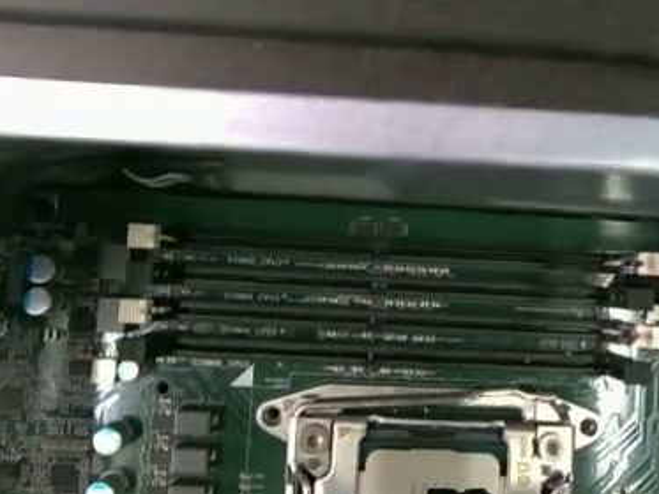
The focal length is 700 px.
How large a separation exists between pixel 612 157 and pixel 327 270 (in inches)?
5.97

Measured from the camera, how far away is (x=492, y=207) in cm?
20.2

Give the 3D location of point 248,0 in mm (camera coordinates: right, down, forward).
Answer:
(-7, -21, 61)

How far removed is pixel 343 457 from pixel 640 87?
0.161 meters

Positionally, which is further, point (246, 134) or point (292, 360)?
point (292, 360)

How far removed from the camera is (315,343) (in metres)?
0.209

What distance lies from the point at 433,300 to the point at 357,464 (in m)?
0.051

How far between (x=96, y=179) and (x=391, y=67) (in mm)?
161

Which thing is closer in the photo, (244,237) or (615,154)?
(615,154)

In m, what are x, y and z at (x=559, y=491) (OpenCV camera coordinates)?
(0.067, 0.071, 0.198)

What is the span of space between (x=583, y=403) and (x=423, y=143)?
168 mm

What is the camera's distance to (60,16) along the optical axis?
6.3 centimetres

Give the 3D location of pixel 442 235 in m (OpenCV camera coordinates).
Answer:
(0.034, -0.003, 0.208)

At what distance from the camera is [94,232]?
8.48 inches

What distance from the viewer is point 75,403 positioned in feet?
0.702

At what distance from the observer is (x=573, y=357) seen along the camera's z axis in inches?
8.01

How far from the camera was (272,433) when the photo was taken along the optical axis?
0.209 m

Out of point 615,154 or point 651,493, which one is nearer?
point 615,154

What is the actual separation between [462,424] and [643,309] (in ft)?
0.201

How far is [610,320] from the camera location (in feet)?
0.657

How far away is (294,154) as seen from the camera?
0.207ft
